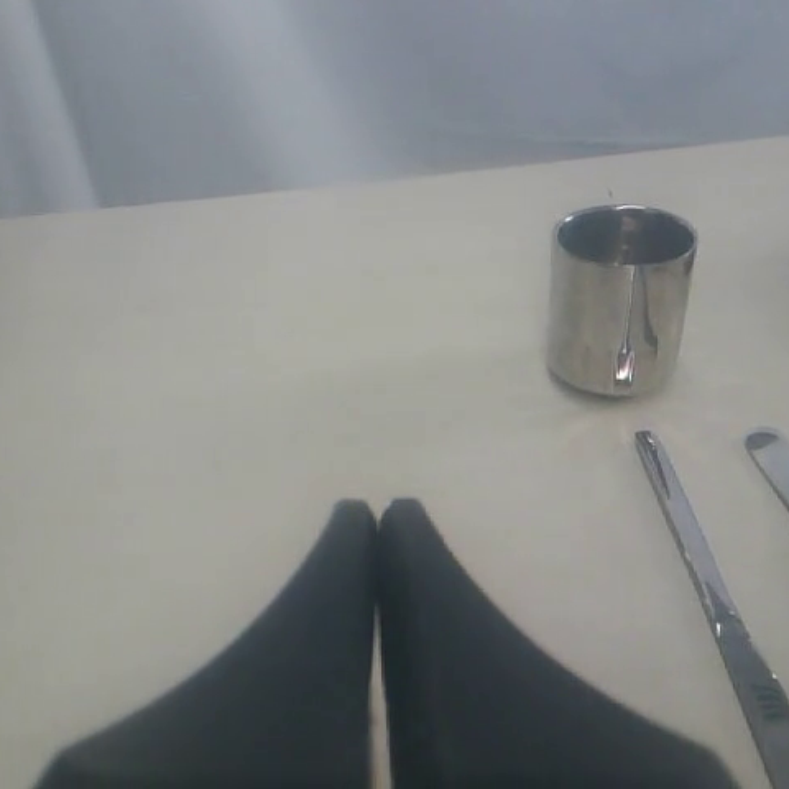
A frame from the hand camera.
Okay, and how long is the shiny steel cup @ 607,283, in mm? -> approx. 101 millimeters
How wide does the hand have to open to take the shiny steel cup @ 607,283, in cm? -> approx. 6.3 centimeters
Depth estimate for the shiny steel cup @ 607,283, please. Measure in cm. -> approx. 37.8 centimeters
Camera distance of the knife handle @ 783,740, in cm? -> approx. 26.9 centimeters
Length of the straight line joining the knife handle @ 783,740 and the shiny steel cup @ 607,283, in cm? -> approx. 19.6 centimeters
